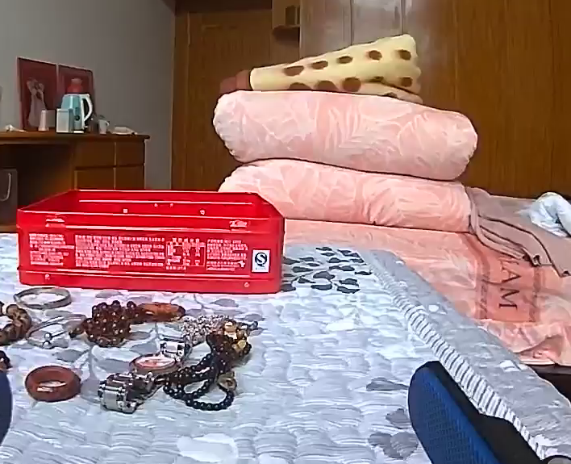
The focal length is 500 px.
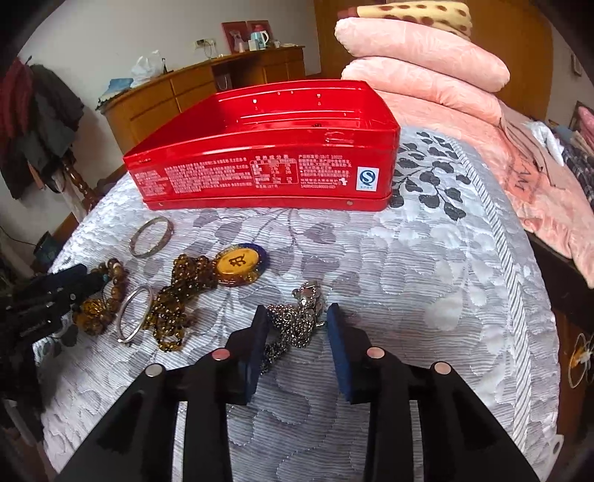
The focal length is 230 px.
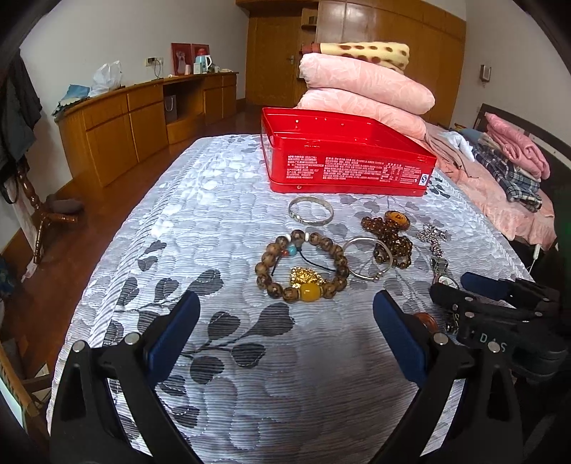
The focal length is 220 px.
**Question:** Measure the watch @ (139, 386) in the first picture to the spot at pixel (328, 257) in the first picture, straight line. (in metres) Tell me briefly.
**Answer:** Close to 0.39 m.

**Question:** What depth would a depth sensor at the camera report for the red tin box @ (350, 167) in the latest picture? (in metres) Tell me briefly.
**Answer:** Estimated at 0.25 m.

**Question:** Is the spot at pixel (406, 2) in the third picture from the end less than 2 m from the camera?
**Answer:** no

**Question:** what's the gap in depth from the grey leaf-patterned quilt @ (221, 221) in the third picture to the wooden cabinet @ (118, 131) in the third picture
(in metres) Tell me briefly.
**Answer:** Close to 0.80 m.

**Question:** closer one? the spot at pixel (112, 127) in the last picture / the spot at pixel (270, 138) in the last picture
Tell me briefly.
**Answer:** Looks like the spot at pixel (270, 138) in the last picture.

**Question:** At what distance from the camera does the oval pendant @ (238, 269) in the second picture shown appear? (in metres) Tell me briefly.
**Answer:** 0.14 m or so.

